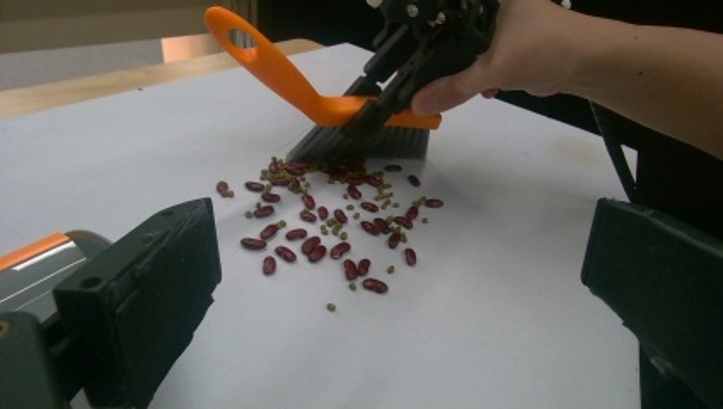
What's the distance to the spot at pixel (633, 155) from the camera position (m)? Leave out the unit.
0.482

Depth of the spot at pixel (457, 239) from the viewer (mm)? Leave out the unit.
293

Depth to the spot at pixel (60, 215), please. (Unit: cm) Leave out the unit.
23.9

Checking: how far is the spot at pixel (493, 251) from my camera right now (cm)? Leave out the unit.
28.8

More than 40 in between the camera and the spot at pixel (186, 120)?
no

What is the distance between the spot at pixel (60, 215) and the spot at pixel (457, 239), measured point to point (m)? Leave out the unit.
0.278

